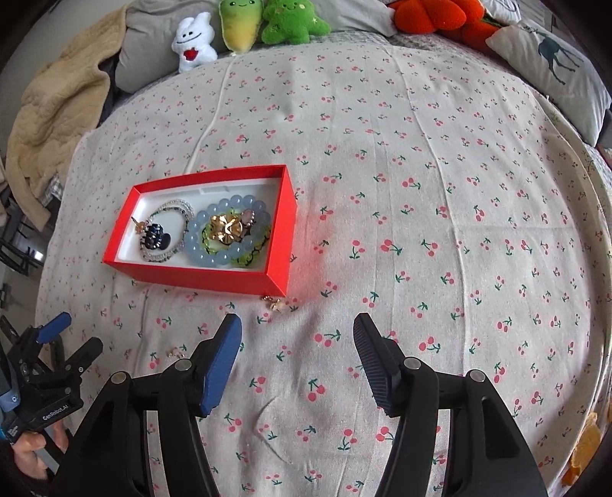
Point (153, 133) appears at a camera distance of 33.4 cm.
The direct distance between point (289, 431) and point (267, 78) works out to 44.8 cm.
A straight line from point (487, 202) to point (220, 167) would be 30.4 cm long.
Of point (267, 78) and point (487, 202), the lower depth value goes to point (487, 202).
Measured from the camera, point (437, 184) is 19.8 cm away.
